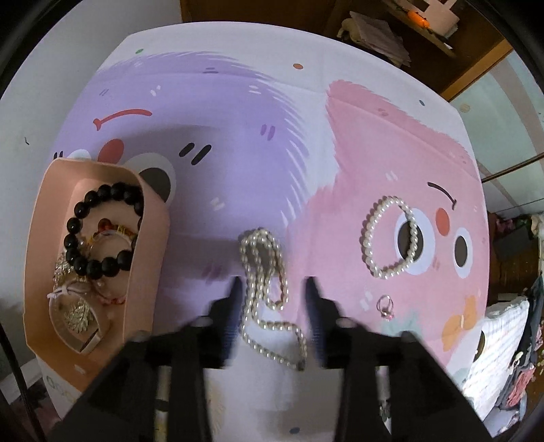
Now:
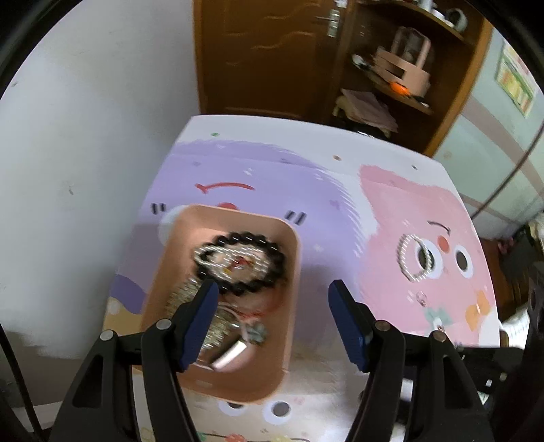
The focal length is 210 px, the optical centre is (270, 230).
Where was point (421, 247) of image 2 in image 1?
[406, 221]
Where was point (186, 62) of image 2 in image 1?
out of view
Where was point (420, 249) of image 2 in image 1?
[405, 224]
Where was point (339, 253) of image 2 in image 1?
[253, 217]
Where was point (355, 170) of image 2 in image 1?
[324, 85]
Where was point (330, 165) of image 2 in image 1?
[282, 75]
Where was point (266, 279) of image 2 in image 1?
[118, 259]
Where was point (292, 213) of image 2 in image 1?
[191, 146]
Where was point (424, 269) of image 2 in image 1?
[403, 259]
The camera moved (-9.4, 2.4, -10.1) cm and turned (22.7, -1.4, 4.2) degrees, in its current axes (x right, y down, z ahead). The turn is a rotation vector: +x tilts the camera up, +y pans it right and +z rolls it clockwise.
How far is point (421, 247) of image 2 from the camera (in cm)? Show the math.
Same point in image 1: (406, 221)
Lens distortion: too large to triangulate
Depth ≈ 27.0 cm
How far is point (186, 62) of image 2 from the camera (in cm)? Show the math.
Same point in image 1: out of view, so can't triangulate
Depth ≈ 85.7 cm
